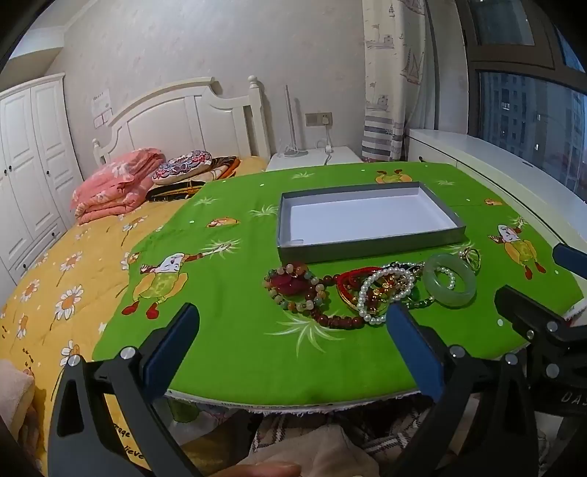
Give me the range from the camera to point <195, 173>.
=> Close to 109.1 cm.
how about point <280, 75>, is it farther than 280 cm from the camera
=> no
Camera-wise, point <114, 201> or point <464, 217>, which is closer?
=> It's point <464, 217>.
Tell me how far into the scene point <228, 246> sits, measured from the camera.
=> 36.4 cm.
